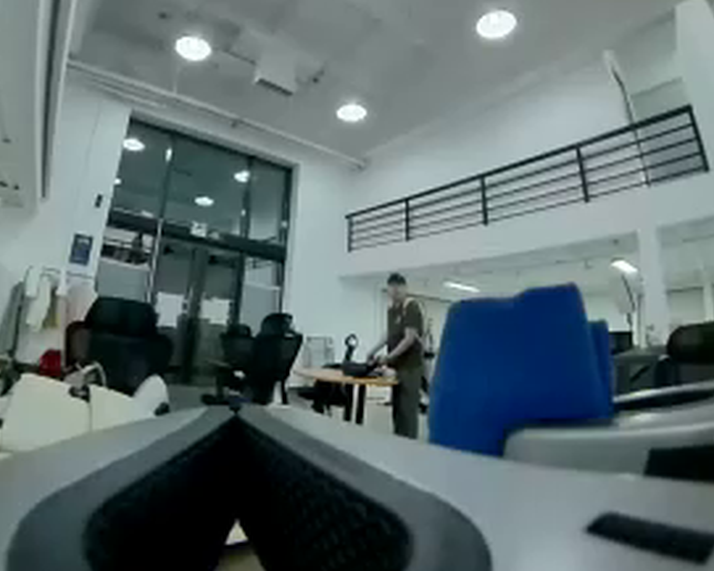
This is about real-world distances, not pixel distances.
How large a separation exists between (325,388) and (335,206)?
14.061 ft

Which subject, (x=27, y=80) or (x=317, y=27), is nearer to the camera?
(x=27, y=80)

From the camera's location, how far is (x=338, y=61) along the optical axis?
20.156ft

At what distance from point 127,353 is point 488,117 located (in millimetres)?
6330

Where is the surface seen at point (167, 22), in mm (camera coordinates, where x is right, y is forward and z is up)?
(-2802, 4877, 4185)

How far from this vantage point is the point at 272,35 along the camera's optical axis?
5.44 metres

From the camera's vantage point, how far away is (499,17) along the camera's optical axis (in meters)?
4.41

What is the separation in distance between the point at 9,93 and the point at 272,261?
18.115ft

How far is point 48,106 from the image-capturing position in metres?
2.31

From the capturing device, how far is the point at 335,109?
7.23 meters

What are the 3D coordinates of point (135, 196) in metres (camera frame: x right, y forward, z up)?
(-3.490, 5.527, 1.388)

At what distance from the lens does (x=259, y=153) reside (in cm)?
690.7

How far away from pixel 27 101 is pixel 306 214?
18.675 feet

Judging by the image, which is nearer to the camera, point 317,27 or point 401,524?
point 401,524

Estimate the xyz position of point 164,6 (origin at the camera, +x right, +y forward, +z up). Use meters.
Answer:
(-2.702, 4.565, 4.252)

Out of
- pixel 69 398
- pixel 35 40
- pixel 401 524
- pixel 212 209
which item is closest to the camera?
pixel 401 524

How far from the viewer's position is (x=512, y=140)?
19.177 feet

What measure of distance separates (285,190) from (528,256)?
4370 mm

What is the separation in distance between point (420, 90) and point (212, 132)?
3.87m

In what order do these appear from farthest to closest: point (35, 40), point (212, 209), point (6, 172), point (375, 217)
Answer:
point (375, 217)
point (212, 209)
point (6, 172)
point (35, 40)

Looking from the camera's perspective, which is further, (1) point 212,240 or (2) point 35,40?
(1) point 212,240

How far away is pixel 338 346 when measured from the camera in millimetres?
7497

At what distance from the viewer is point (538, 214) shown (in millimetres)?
5422
